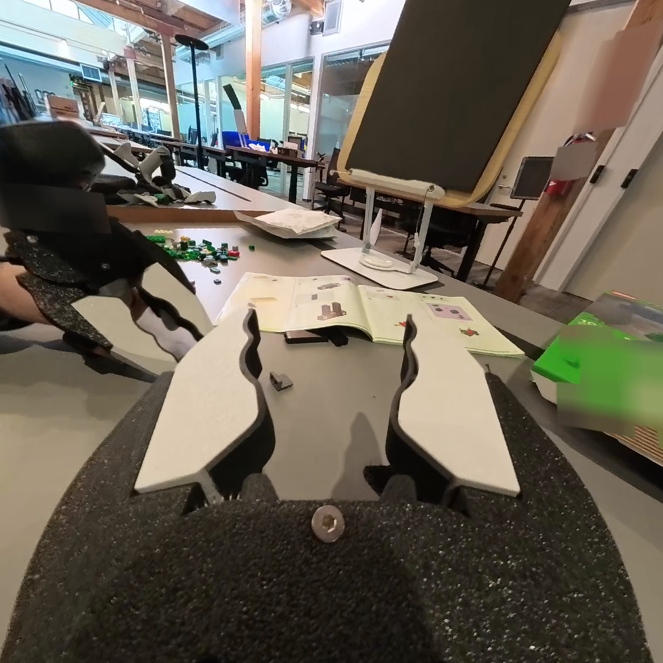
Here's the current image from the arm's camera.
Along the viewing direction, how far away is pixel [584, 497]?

around 57 millimeters

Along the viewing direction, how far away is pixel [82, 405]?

around 206 millimeters

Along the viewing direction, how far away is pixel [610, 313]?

around 330 millimeters

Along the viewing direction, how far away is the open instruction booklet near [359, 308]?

around 390 millimeters

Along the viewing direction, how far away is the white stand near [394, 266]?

around 615 millimeters

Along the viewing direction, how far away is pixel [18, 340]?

around 253 millimeters

